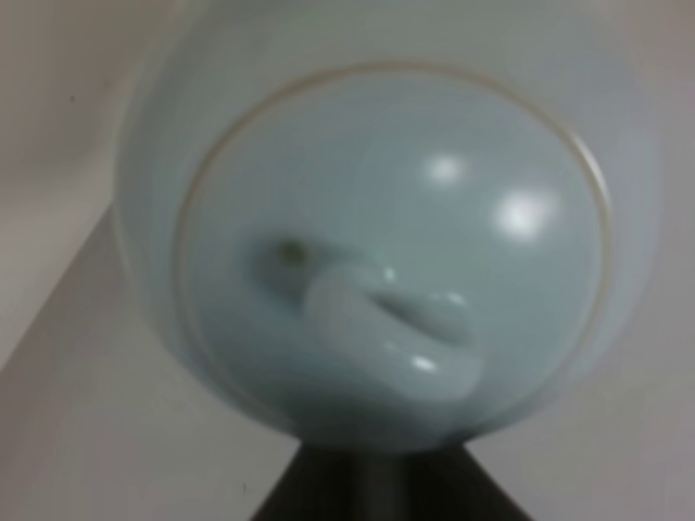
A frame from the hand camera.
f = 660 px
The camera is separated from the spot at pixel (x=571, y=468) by 12 inches.
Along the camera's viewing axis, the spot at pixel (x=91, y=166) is 9 inches out.
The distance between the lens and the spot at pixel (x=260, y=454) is 12 inches.
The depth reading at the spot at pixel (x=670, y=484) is 11 inches.
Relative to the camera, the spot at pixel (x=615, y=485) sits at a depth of 11 inches.
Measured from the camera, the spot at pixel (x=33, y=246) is 10 inches away.
